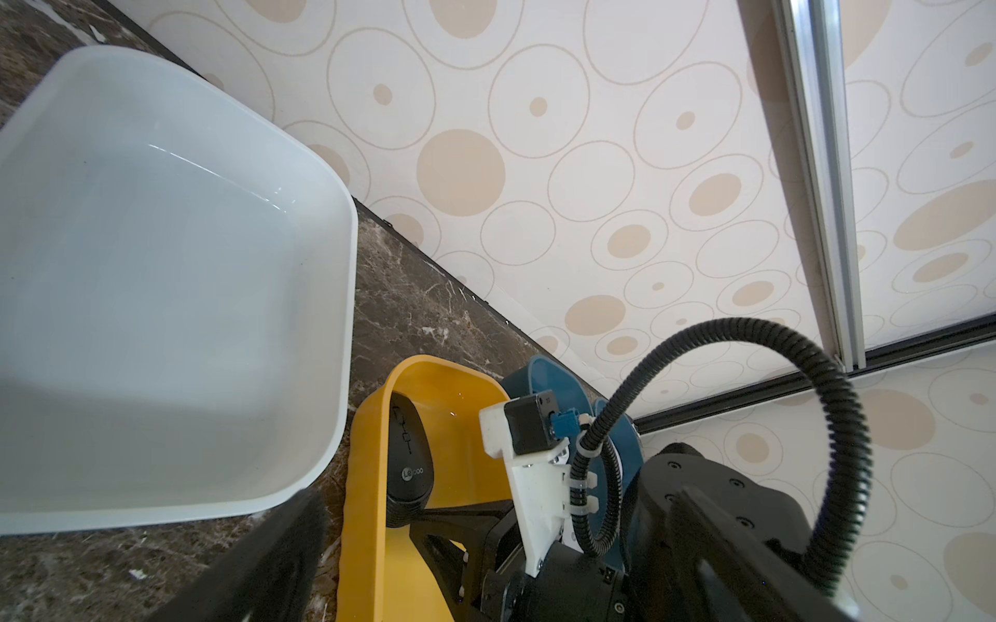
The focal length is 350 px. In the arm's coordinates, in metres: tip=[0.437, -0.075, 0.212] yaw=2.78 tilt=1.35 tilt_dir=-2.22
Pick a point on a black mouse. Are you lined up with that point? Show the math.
Black mouse: at (410, 463)
Spot straight below the gripper: (210, 579)
Error right in the image ≈ 0.097 m
Error up in the image ≈ 0.078 m
Image right, in the arm's axes = (cos(yaw), sin(yaw)) = (cos(2.78), sin(2.78)) = (-0.935, 0.354)
Image up, in the arm's axes = (-sin(yaw), cos(yaw)) = (-0.354, -0.935)
Move = error right × image right + error up × image up = 0.097 × (-0.935, 0.354) + 0.078 × (-0.354, -0.935) = (-0.118, -0.039) m
Goal = tip + move = (0.437, -0.075) + (-0.118, -0.039) = (0.319, -0.114) m
Length of the move = √((-0.118)² + (-0.039)²) = 0.124 m
Lined up (within 0.02 m)? 0.124 ≥ 0.02, so no
